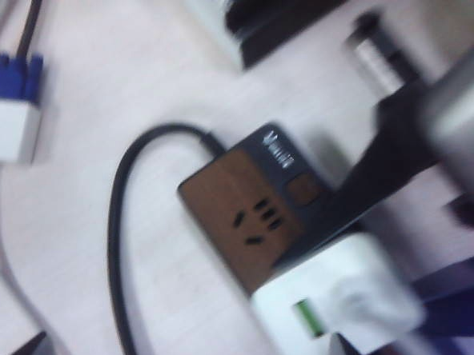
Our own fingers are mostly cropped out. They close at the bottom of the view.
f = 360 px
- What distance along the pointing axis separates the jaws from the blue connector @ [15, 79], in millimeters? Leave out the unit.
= 181
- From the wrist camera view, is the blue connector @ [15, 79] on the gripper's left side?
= yes
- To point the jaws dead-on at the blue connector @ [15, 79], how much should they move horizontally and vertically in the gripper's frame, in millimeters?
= left: 130; up: 28
